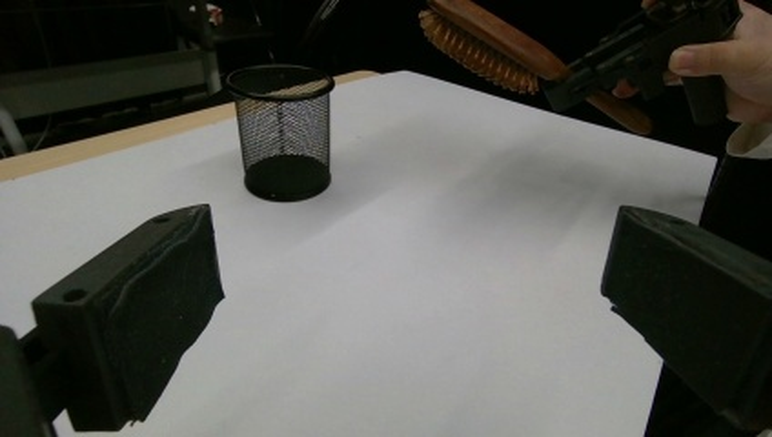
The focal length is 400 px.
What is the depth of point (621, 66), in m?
0.320
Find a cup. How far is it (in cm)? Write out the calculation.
Pixel: (283, 181)
Edge pixels: (280, 64), (280, 201)
Apparent size = 201 - 64 = 137 px
Physical size ≈ 12.7 cm
Distance from the camera = focal length × physical size / apparent size = 400 × 12.7 / 137 = 37.1 cm
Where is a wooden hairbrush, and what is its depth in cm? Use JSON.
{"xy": [499, 53], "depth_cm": 33.5}
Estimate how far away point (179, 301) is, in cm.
7.8
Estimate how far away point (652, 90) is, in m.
0.323
